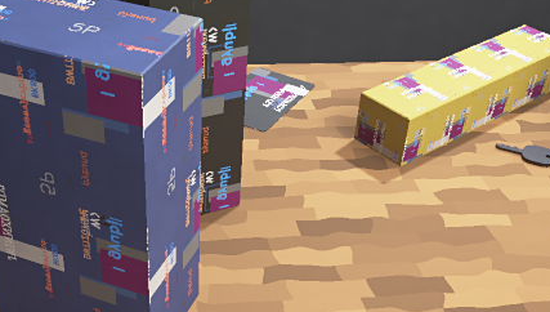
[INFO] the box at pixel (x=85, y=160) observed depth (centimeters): 34.9
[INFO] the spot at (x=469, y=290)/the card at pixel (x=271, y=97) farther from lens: card at pixel (x=271, y=97)
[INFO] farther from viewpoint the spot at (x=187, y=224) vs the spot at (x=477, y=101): spot at (x=477, y=101)
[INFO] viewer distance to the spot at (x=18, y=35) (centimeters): 33.7
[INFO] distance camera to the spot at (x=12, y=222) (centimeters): 38.8
